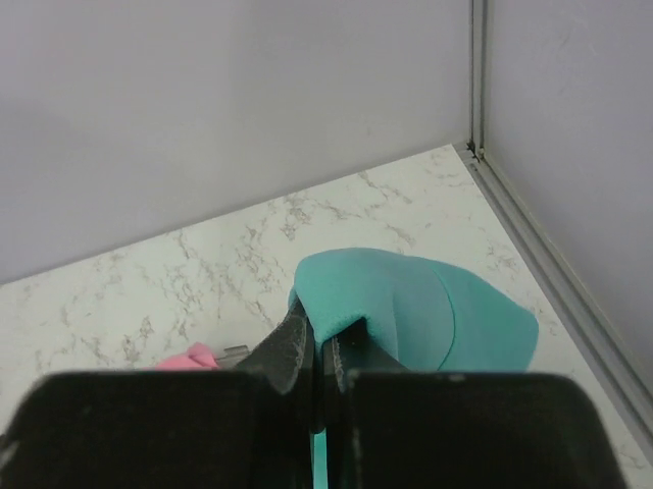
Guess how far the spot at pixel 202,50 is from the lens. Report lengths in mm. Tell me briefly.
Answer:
About 637mm from the camera.
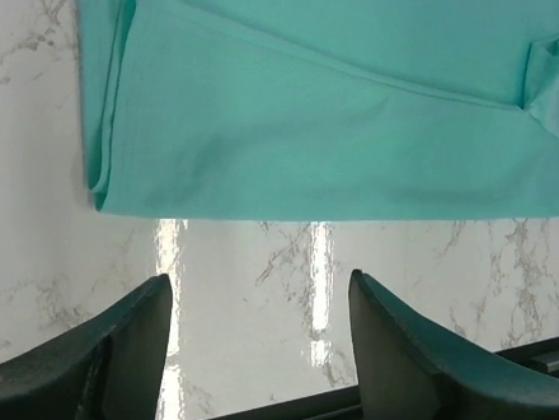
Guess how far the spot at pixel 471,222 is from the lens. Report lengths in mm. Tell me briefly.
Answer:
About 455mm from the camera.
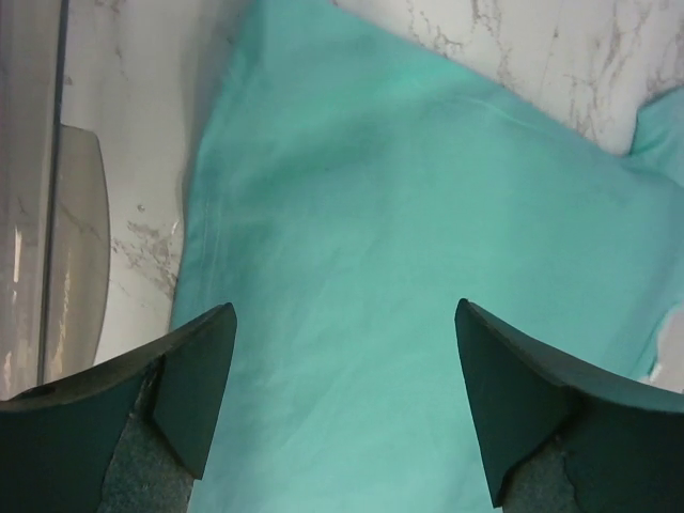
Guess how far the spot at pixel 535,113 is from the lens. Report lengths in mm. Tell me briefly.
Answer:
About 303mm from the camera.
